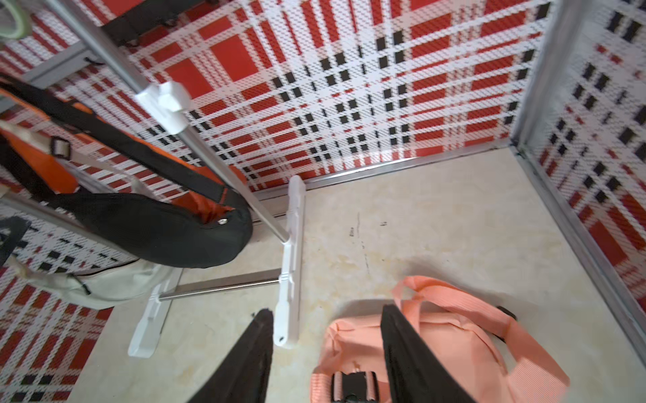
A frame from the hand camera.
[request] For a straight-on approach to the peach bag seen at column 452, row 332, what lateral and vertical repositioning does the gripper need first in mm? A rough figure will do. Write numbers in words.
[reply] one hundred ninety-six millimetres right / two hundred forty-four millimetres down
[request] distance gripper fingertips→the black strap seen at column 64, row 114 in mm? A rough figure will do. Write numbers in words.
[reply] three hundred seventy-one millimetres
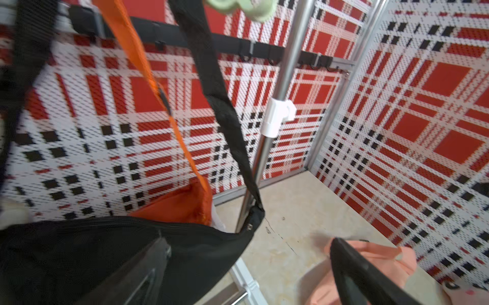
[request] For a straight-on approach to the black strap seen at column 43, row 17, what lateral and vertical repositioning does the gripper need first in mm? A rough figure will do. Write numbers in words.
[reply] two hundred forty-seven millimetres left / one hundred twenty-nine millimetres up
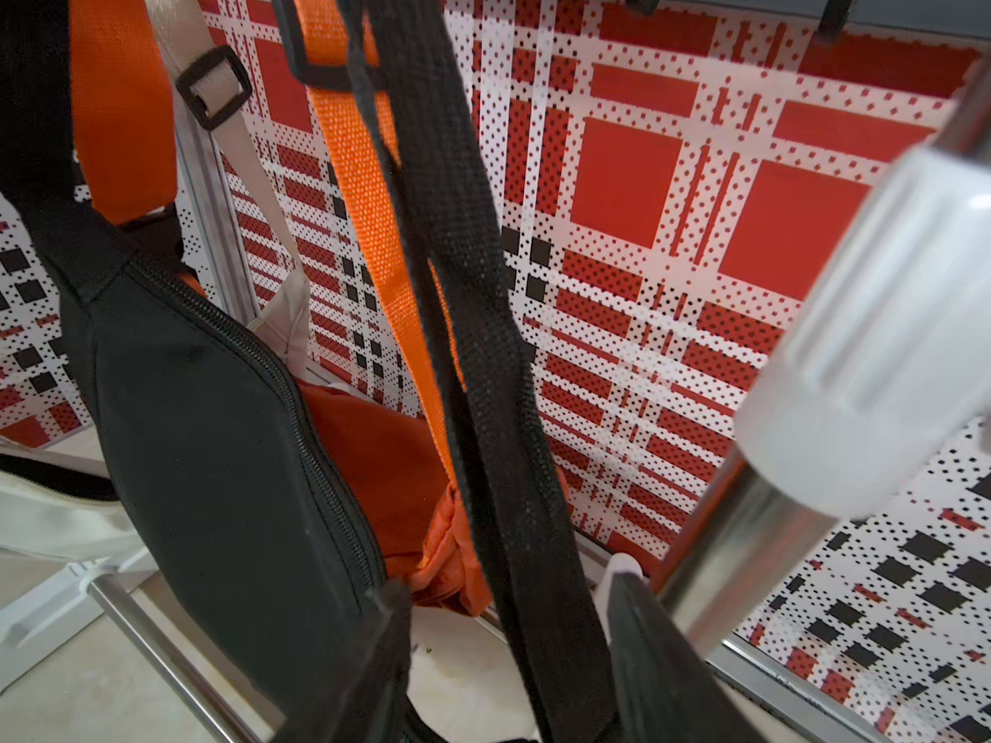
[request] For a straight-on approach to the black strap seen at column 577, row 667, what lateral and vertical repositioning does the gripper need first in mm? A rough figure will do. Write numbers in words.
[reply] twenty millimetres right / forty-one millimetres down
